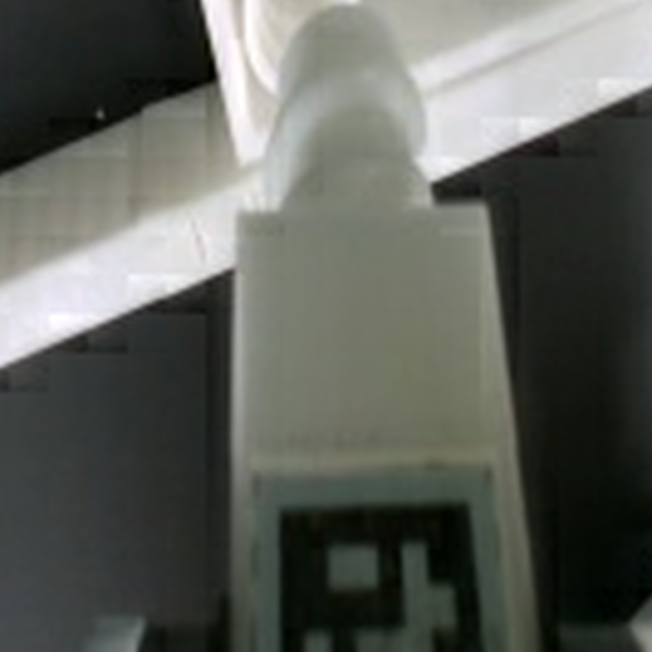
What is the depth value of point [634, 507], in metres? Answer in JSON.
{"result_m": 0.411}
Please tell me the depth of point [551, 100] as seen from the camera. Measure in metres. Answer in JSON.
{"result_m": 0.239}
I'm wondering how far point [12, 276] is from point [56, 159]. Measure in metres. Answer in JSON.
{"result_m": 0.028}
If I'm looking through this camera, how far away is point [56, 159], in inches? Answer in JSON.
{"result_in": 10.1}
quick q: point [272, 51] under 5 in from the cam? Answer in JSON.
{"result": false}
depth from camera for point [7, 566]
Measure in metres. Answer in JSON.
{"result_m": 0.360}
